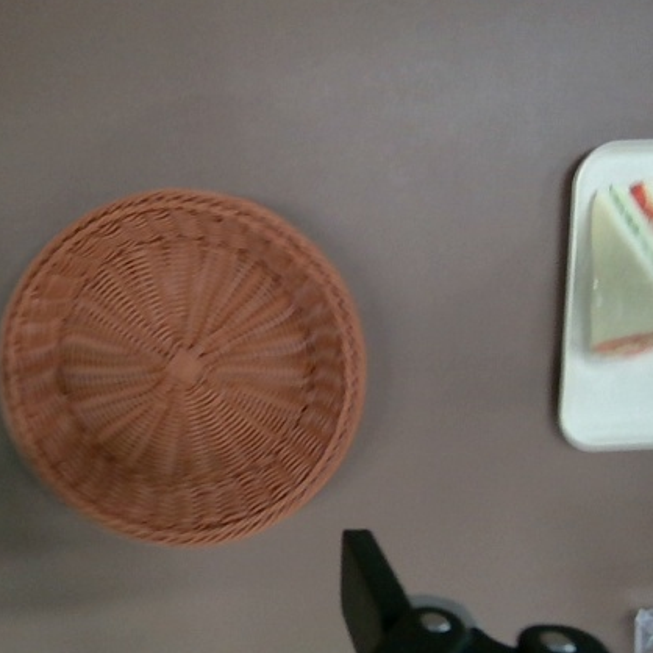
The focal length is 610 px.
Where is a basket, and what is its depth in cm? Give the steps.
Position in the image: (183, 355)
Edge pixels: (54, 239), (312, 496)
Apparent size = √((312 − 54)² + (496 − 239)²) = 364 px
Actual size ≈ 29.1 cm
Depth = focal length × actual size ÷ apparent size = 610 × 29.1 ÷ 364 = 48.8 cm
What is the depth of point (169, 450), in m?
0.54
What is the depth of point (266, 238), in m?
0.46
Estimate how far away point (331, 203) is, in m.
0.51
